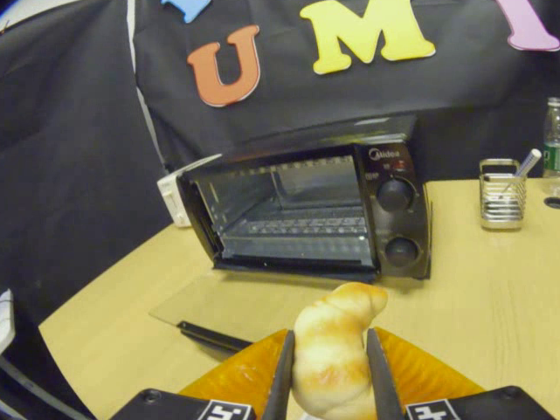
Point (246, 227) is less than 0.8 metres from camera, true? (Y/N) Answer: Y
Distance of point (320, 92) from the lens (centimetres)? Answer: About 73.4 centimetres
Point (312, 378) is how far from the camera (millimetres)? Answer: About 101 millimetres
